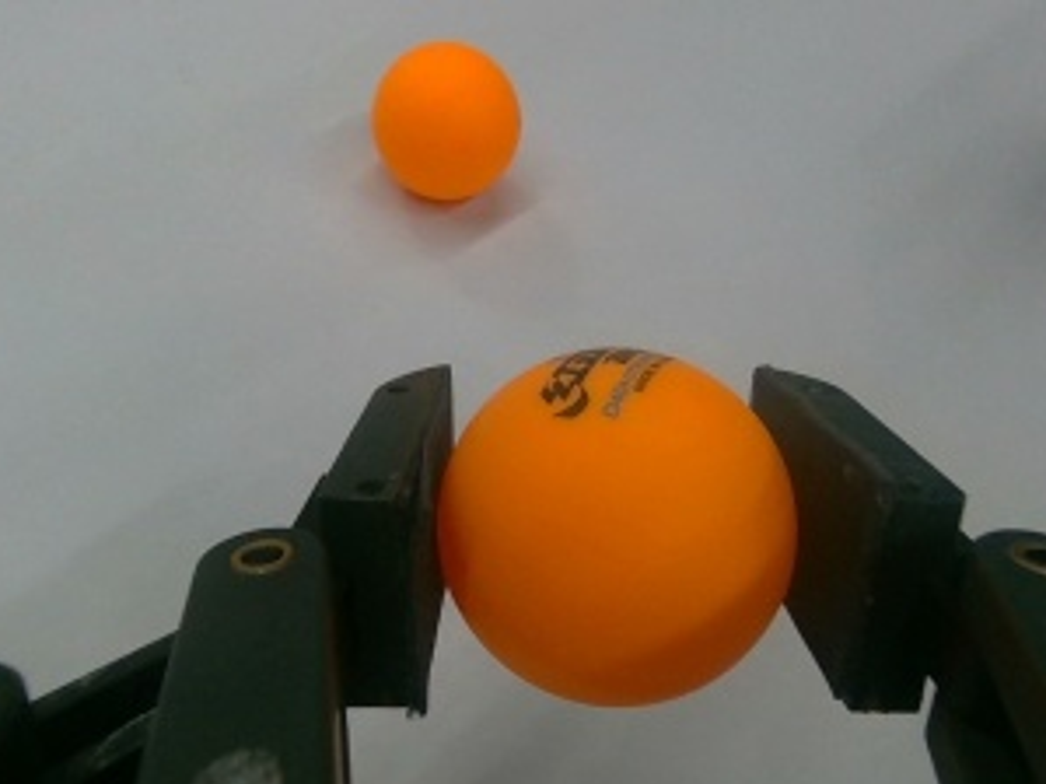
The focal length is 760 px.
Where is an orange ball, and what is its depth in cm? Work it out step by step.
Pixel: (620, 516)
Edge pixels: (491, 400), (743, 653)
Size in the image = sqrt((743 - 491)^2 + (653 - 400)^2) = 357 px
Physical size: about 4.0 cm
Depth = focal length * physical size / size in the image = 760 * 4.0 / 357 = 8.5 cm
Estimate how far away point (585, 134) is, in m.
0.242
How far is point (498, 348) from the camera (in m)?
0.194
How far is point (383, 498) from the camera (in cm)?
7.4
